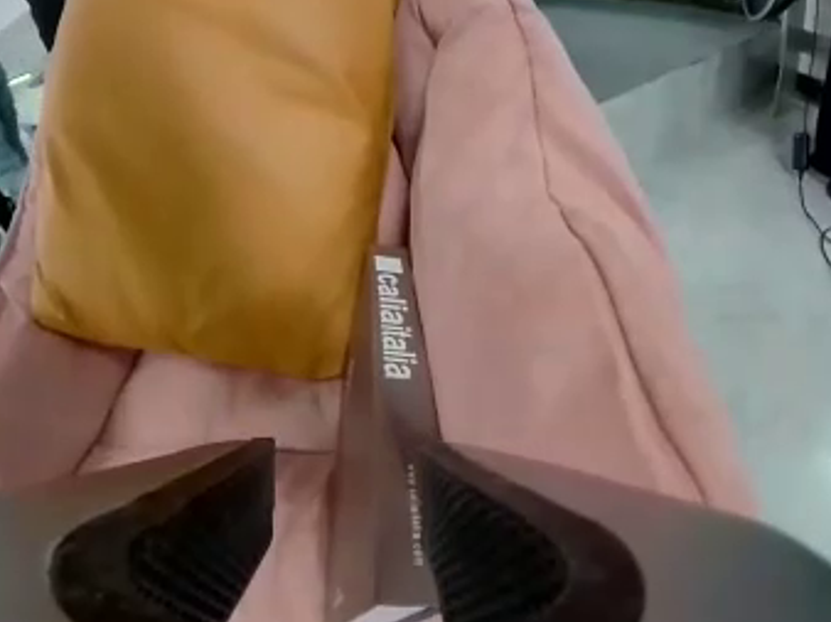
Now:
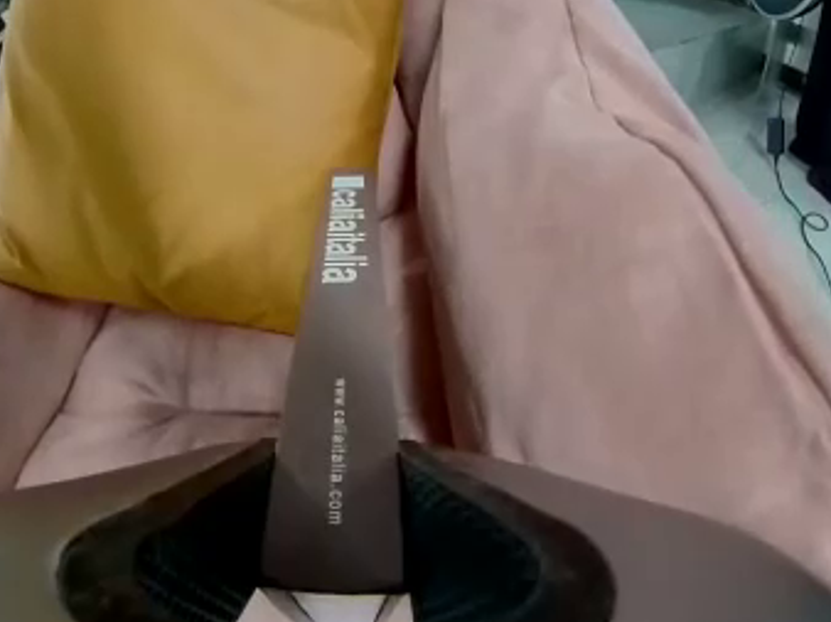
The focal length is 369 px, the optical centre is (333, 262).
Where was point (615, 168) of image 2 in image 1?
[542, 264]
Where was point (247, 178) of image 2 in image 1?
[257, 244]
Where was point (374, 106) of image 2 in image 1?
[372, 175]
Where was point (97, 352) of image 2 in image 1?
[129, 393]
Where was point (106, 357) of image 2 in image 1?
[138, 397]
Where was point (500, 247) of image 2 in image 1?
[451, 325]
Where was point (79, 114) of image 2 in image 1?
[112, 188]
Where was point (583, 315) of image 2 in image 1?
[502, 392]
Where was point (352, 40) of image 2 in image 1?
[349, 119]
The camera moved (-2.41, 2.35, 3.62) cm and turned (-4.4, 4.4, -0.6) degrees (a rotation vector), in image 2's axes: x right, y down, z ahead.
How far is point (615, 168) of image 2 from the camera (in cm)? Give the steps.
In image 1: (542, 264)
Lens distortion: too large to triangulate
Estimated depth ≈ 10.9 cm
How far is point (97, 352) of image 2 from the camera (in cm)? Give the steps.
In image 1: (129, 393)
Lens distortion: too large to triangulate
Estimated depth ≈ 34.2 cm
